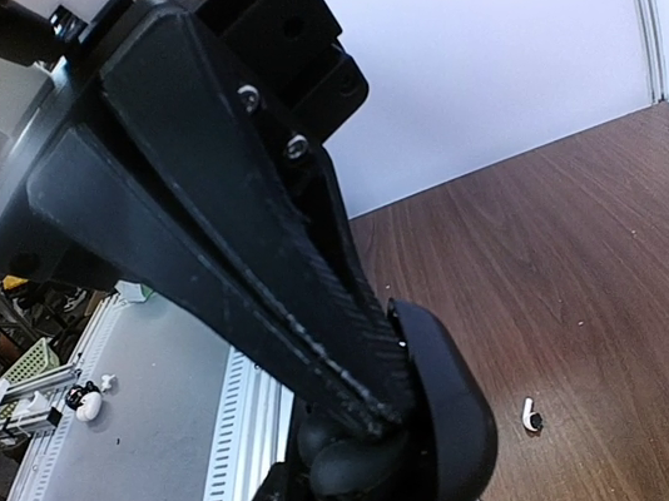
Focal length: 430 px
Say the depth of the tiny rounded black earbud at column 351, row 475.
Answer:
Approximately 59 millimetres
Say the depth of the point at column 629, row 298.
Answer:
Approximately 356 millimetres
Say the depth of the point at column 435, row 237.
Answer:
Approximately 574 millimetres
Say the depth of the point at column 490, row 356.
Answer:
Approximately 388 millimetres
